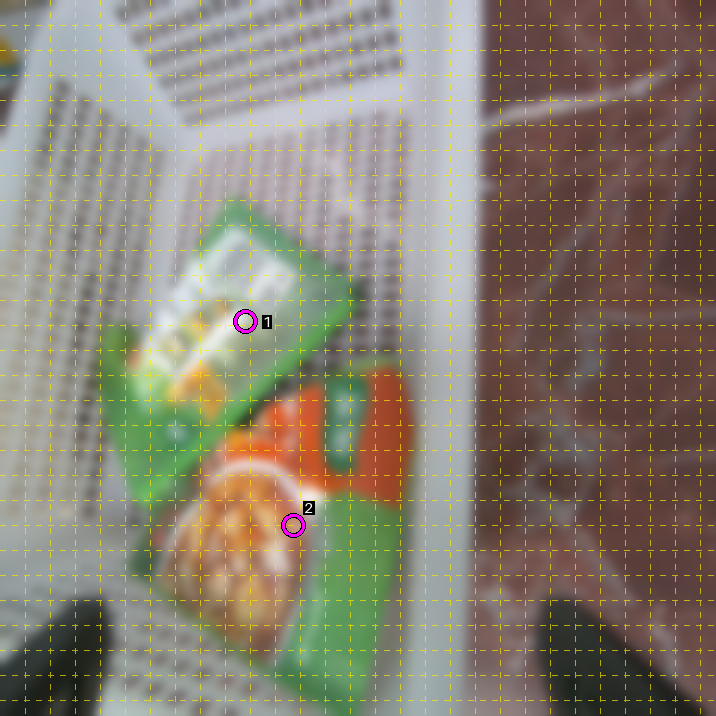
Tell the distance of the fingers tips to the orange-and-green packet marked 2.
Distance is 4.0 inches.
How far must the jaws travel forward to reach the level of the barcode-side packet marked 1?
The barcode-side packet marked 1: 7.7 inches.
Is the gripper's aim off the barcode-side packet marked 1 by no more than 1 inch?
No
